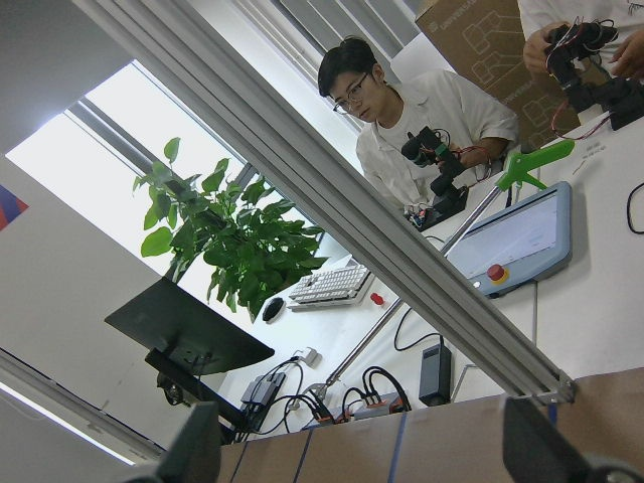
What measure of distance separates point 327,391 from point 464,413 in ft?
1.594

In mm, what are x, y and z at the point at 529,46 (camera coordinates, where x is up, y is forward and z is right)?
(525, 1258, 554)

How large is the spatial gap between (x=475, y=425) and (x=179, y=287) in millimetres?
674

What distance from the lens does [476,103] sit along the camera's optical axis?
4.610 ft

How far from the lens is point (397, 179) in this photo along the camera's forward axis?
63.62 inches

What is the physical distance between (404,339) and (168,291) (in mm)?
526

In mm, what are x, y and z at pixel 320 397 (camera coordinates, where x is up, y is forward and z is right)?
(-351, 1051, -8)

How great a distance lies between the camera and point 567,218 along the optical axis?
0.812 meters

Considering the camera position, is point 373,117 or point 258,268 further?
point 258,268

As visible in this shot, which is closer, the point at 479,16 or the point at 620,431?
the point at 620,431

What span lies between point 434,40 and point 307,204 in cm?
212.2

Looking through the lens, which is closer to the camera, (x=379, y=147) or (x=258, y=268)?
(x=379, y=147)

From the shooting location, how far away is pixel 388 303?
114.1cm

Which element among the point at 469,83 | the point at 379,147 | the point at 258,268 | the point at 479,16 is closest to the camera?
the point at 469,83

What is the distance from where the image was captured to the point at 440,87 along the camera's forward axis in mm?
1425

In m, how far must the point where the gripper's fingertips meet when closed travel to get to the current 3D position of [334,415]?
0.863

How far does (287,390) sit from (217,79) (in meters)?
0.995

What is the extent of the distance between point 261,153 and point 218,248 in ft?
9.138

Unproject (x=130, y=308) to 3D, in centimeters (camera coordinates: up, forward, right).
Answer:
(-16.9, 118.3, -49.0)

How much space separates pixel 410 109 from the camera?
1.488 m

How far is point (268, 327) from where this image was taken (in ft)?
5.494

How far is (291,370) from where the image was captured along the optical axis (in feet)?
4.246

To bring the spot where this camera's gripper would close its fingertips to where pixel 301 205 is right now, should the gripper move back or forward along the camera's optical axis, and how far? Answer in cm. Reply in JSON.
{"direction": "forward", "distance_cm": 29.3}

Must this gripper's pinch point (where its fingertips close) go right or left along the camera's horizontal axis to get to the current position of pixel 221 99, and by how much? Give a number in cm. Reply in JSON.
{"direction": "left", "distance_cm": 9.8}

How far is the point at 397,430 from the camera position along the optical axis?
70.8 centimetres

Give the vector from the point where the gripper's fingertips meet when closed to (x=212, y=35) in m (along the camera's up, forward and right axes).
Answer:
(0.225, 0.221, -0.102)

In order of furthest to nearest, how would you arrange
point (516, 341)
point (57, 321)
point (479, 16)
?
point (57, 321) > point (479, 16) > point (516, 341)
